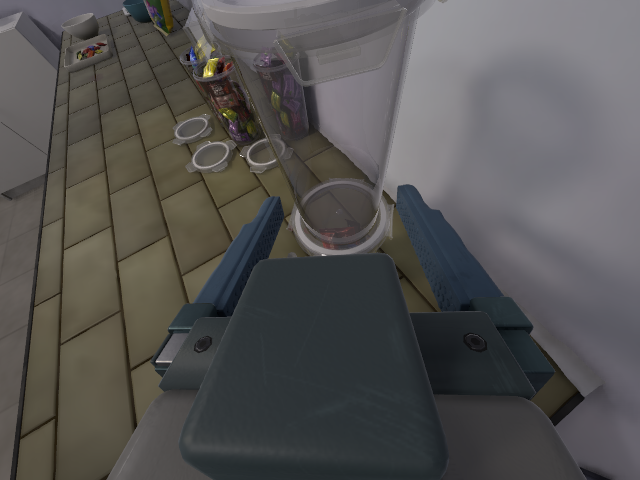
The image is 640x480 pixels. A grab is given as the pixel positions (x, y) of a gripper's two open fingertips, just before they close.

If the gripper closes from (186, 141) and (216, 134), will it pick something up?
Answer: No

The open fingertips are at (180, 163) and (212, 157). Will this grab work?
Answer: Yes

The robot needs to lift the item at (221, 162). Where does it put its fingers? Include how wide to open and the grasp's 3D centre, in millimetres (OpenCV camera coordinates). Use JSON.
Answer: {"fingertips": [[187, 157], [211, 159]], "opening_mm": 67, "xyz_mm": [-277, -188, 533]}

